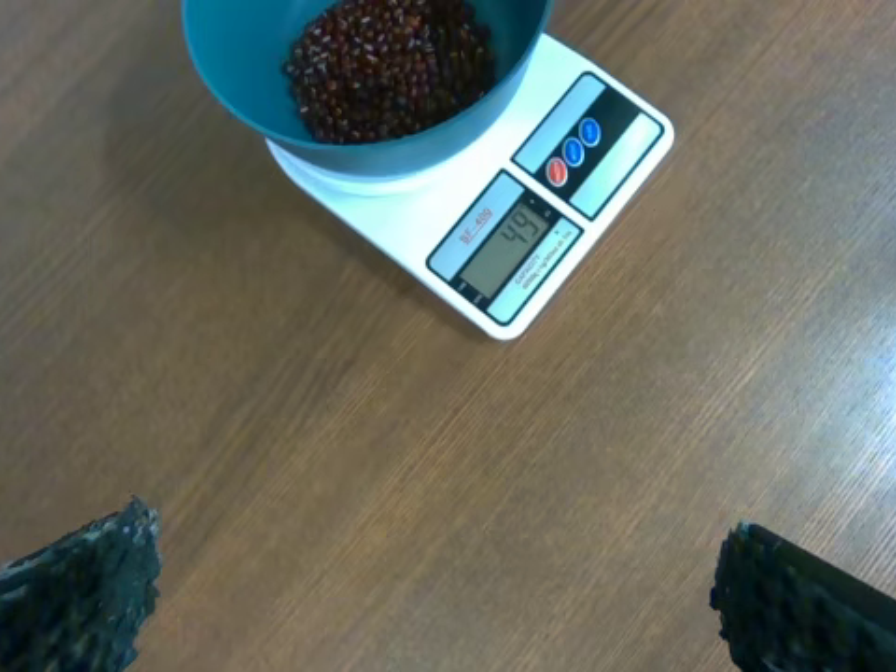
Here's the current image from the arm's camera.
Question: Given the gripper's current pointing direction, how far ahead of the fingertips is the display @ (523, 226) (inches)? A rough figure will do. Format: JSON
Answer: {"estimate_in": 10}

Question: Compared with the jaws, is the display @ (523, 226) on the left or the right? Format: JSON
Answer: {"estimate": "right"}

